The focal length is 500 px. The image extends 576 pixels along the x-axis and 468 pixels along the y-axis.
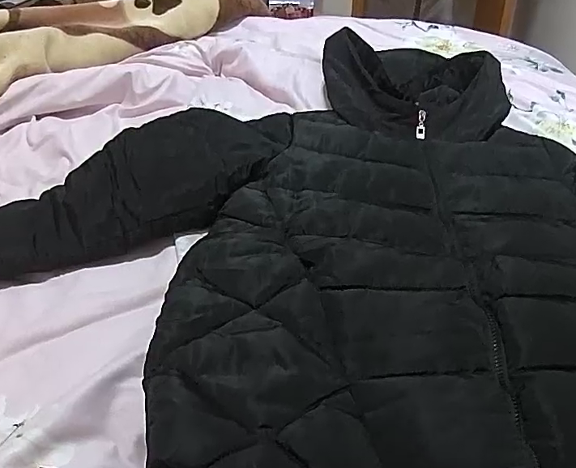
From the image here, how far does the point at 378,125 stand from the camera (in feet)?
2.08

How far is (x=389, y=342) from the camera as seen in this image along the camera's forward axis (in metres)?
0.34

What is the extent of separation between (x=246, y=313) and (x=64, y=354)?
0.15 metres

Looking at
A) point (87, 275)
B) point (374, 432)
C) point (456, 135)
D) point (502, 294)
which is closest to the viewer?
point (374, 432)

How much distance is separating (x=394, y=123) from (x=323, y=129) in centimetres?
10.6

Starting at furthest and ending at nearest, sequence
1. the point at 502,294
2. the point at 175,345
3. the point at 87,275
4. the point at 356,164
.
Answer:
the point at 356,164, the point at 87,275, the point at 502,294, the point at 175,345

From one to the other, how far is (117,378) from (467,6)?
3.38 metres

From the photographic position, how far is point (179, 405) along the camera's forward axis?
275 mm

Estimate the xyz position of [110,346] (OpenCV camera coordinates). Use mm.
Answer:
(-141, 86, 371)

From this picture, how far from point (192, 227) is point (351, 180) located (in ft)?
0.57

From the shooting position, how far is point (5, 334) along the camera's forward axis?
376 mm

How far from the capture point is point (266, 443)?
0.842 feet

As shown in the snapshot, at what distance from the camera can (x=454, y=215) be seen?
510mm

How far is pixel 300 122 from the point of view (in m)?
0.62

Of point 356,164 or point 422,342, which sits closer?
point 422,342

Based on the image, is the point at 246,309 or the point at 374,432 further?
the point at 246,309

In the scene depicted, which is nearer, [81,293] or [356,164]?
[81,293]

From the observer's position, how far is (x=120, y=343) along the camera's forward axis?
37.3 centimetres

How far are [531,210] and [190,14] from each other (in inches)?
36.18

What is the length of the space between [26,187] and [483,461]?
1.951ft

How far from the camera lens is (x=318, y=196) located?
1.663 feet

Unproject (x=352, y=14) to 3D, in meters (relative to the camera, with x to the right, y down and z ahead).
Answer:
(0.381, -1.334, 2.789)

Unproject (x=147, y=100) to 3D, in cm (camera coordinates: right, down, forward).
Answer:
(-22.5, -22.3, 77.2)
